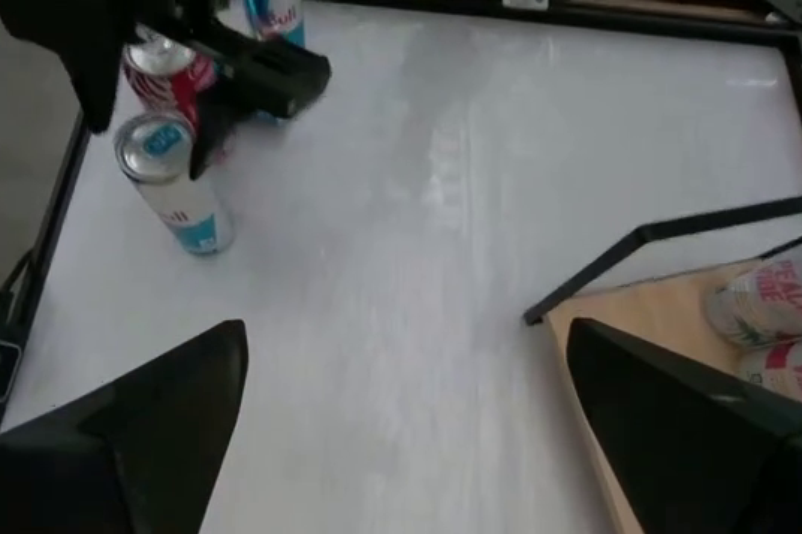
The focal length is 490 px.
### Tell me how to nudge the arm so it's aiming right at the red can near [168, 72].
Left: 14.8 cm, up: 6.6 cm

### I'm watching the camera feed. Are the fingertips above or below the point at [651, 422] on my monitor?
Above

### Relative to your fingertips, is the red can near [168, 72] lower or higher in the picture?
Higher

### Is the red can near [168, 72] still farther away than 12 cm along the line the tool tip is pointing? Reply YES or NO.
YES

